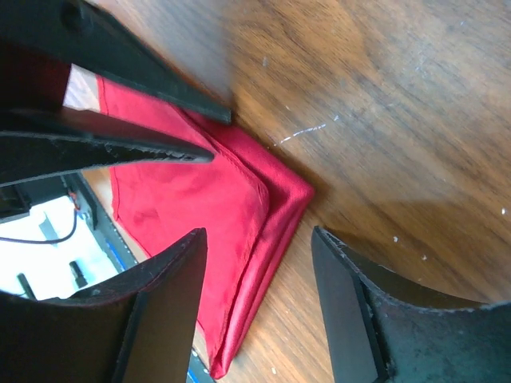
Input: How far should the end effector advance along its axis to be level with the red napkin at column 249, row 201?
Output: ~2.6 cm
Input: Side offset from my fingertips to the red napkin?
Output: 0.5 cm left
